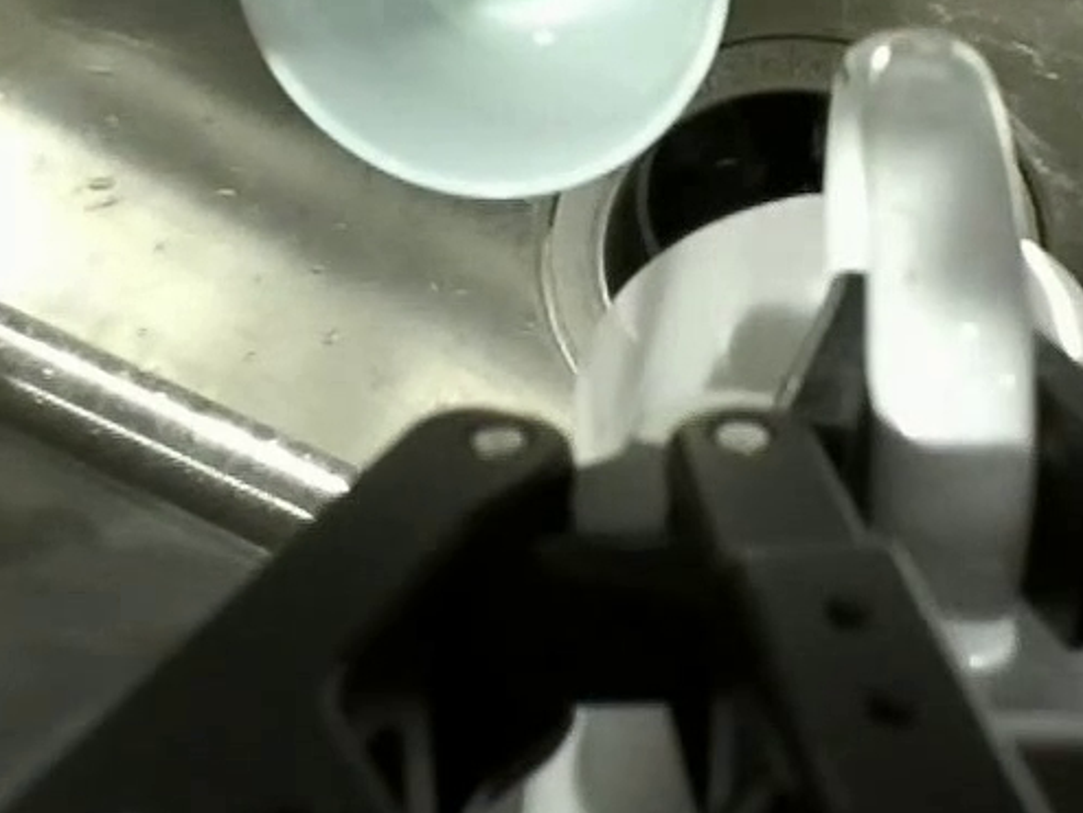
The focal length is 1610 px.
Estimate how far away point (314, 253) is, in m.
0.39
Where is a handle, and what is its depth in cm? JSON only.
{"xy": [941, 283], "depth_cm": 14.6}
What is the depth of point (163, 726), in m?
0.09
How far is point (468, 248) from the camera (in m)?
0.38
